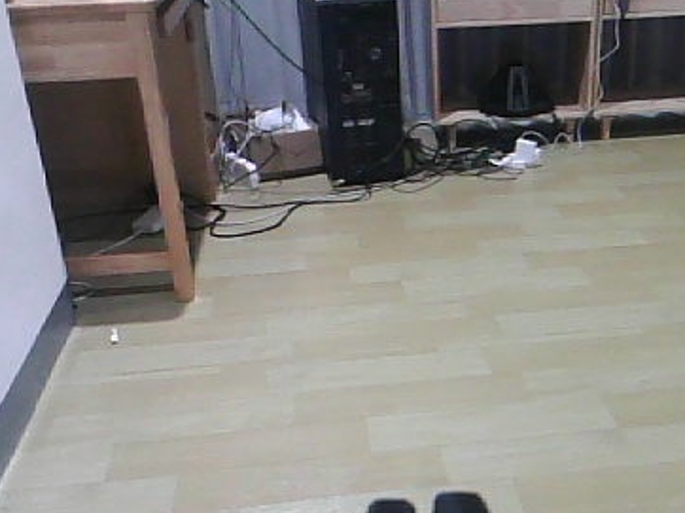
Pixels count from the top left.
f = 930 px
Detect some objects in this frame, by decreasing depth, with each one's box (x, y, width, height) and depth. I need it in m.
- black bag: [479, 62, 75, 55], 3.420 m
- white power adapter: [494, 138, 47, 34], 3.280 m
- brown cardboard box: [248, 127, 76, 53], 3.199 m
- white power adapter: [225, 153, 34, 36], 3.154 m
- white power adapter: [132, 204, 33, 31], 2.806 m

